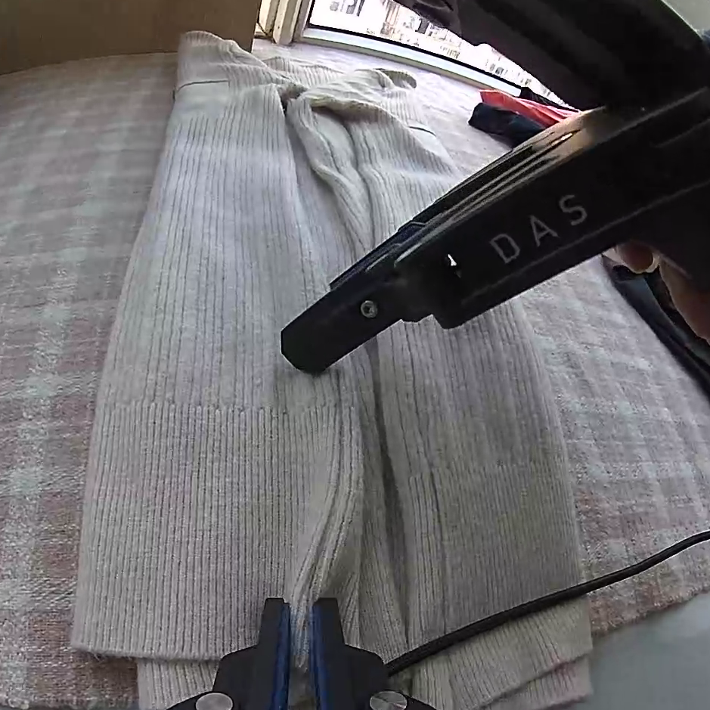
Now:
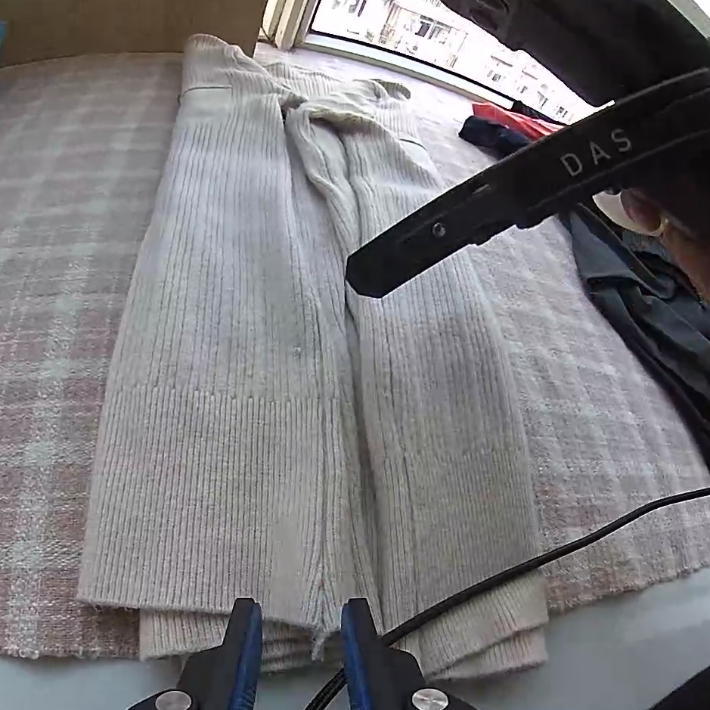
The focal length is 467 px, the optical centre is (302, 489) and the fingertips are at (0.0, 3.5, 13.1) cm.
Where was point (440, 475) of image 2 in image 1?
[472, 491]
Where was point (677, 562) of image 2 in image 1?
out of view
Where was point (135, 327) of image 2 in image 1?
[128, 335]
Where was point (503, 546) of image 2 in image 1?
[543, 567]
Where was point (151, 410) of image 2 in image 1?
[149, 429]
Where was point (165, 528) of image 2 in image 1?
[169, 564]
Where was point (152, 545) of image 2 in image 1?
[156, 585]
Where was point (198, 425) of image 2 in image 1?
[202, 444]
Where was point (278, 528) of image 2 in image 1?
[296, 559]
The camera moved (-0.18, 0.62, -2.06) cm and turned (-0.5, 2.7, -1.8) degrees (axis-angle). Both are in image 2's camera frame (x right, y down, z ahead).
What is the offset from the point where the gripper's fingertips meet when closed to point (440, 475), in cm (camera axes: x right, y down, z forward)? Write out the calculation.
Match in image 1: (472, 491)
Lens distortion: small
Corrected for the turn = (472, 491) rotated by (0.5, -2.7, 1.8) degrees = (447, 492)
Disparity in y = 492 - 475 = 17 px
Pixels from centre = 492 - 489 = 3 px
Depth = (focal length · move down - pixels from centre · move ahead) / disparity = (467 · 0.62 - 3 · (-2.06)) / 17 = (289.54 - (-6.18)) / 17 = 295.72 / 17 = 17.4 cm
Right of the camera ≈ 5.3 cm
Down from the camera ≈ -0.6 cm
Offset = (right, down, depth) - fingertips = (5.3, -0.6, 17.4) - (0.0, 3.5, 13.1) = (5.3, -4.1, 4.3) cm
Would closing now pinch that exact spot? no
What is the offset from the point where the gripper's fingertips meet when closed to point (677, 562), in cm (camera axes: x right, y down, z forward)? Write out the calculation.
Match in image 1: out of view, so can't triangulate
Depth by eye ≈ 22.2 cm
Right of the camera ≈ 23.7 cm
Down from the camera ≈ 4.6 cm
Offset = (right, down, depth) - fingertips = (23.7, 4.6, 22.2) - (0.0, 3.5, 13.1) = (23.7, 1.1, 9.1) cm
Would closing now pinch that exact spot? no
